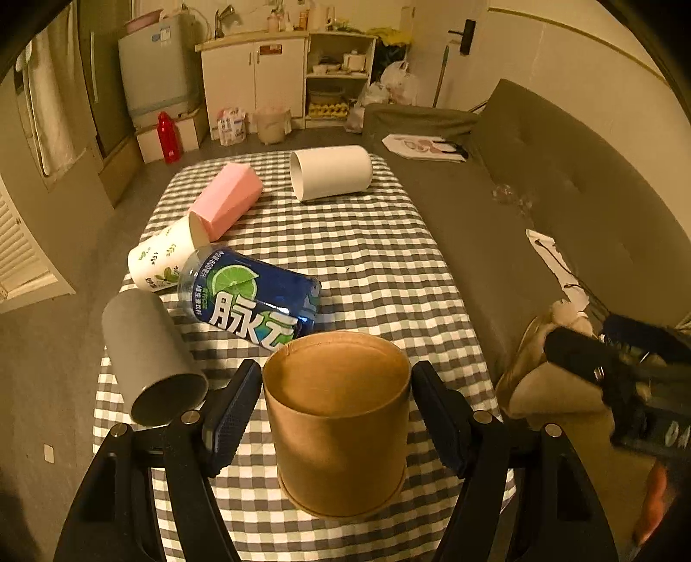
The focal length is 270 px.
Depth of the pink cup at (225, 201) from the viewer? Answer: About 27.1 centimeters from the camera.
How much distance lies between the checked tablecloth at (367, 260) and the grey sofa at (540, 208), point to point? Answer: Just about 83.5 centimeters.
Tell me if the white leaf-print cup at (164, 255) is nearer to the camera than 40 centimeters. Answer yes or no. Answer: yes
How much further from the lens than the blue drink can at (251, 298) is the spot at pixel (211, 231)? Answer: Around 8.9 centimeters, I think.
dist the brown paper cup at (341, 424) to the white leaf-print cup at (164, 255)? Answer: I'd say 21.9 centimeters.
